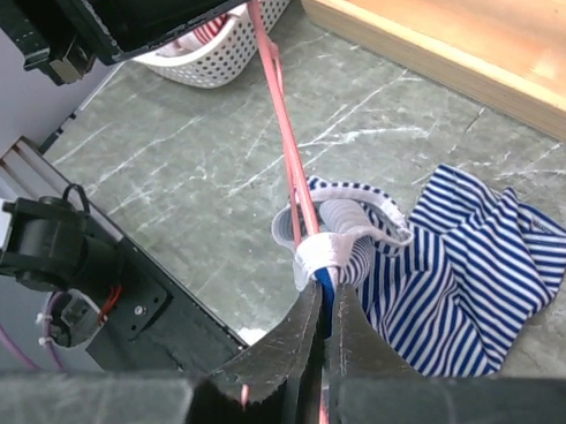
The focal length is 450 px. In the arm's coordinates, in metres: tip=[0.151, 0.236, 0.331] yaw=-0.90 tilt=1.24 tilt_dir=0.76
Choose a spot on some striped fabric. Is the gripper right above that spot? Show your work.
Striped fabric: pixel (448, 295)
Where the gripper would land: (430, 368)
Gap right in the picture ≈ 0.024 m
Gap up in the picture ≈ 0.067 m
Picture right, in the arm's axes = (cos(yaw), sin(yaw)) = (cos(-0.90), sin(-0.90)) = (0.622, -0.783)
Picture up, in the arm's axes = (-sin(yaw), cos(yaw)) = (0.783, 0.622)
Move = gap right · picture right + gap up · picture up = 0.024 · (0.622, -0.783) + 0.067 · (0.783, 0.622) = (0.067, 0.023) m
Target = tip + move = (0.151, 0.236) + (0.067, 0.023) = (0.218, 0.259) m
Distance to move = √(0.067² + 0.023²) = 0.071 m
Lined up (within 0.02 m)? 0.071 ≥ 0.02, so no
